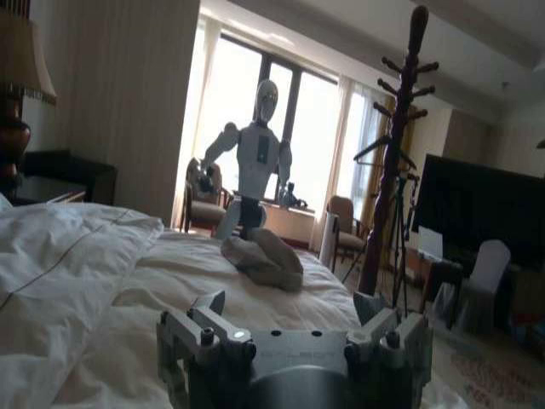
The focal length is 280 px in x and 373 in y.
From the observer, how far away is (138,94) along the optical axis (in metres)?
3.09

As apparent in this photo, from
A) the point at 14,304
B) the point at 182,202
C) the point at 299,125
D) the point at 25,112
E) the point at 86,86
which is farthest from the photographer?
the point at 299,125

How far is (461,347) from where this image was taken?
2956mm

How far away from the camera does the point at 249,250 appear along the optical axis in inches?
55.66

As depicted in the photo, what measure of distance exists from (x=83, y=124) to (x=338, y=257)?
12.997 ft

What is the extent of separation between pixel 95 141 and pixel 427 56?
4163mm

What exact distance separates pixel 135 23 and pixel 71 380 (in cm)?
323.2

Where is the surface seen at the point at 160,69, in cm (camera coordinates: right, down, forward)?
(-132.7, -117.9, 315.0)

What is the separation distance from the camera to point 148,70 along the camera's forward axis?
122.49 inches

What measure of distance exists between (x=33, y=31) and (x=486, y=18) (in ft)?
13.14

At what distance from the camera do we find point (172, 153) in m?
3.25

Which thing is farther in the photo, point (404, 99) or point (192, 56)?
point (192, 56)

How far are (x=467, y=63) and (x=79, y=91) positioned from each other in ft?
15.18

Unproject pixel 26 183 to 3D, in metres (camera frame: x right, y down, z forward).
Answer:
(-1.571, -0.109, 1.726)

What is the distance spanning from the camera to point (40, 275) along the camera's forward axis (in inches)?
28.64

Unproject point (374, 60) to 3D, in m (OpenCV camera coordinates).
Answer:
(1.354, -1.515, 3.815)

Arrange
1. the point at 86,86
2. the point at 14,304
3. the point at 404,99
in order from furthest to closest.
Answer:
the point at 86,86 > the point at 404,99 > the point at 14,304

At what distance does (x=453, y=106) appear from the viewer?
4.34 metres

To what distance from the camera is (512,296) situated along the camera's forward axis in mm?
3895

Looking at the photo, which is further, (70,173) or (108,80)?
(108,80)

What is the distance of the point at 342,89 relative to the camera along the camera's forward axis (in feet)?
15.87

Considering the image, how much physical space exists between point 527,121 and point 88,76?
5942mm

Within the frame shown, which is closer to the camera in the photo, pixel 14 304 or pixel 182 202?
pixel 14 304
